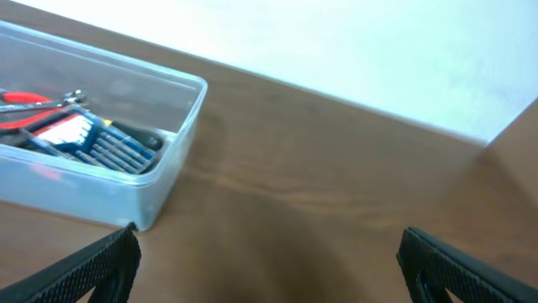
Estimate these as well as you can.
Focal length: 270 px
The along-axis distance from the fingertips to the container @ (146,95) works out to 29cm.
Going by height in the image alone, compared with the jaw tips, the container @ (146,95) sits higher.
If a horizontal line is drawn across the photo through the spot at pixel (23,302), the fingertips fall above it.
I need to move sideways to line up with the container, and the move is 16cm to the left.
